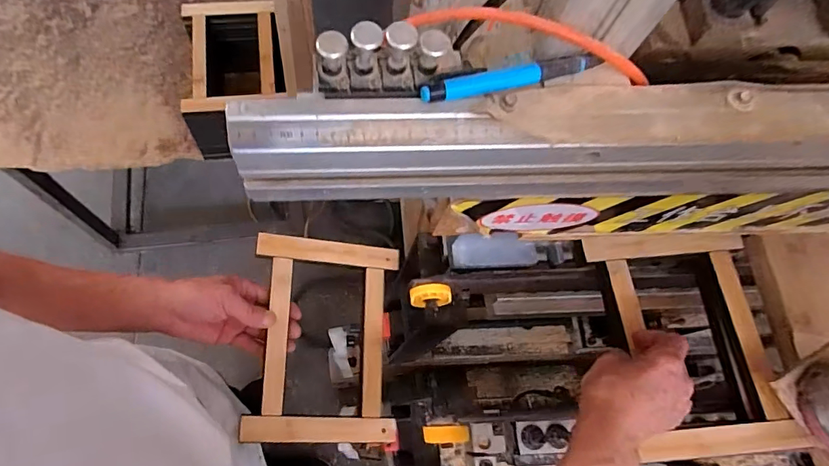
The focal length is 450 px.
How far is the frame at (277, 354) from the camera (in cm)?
54.1
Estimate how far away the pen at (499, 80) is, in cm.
29.4
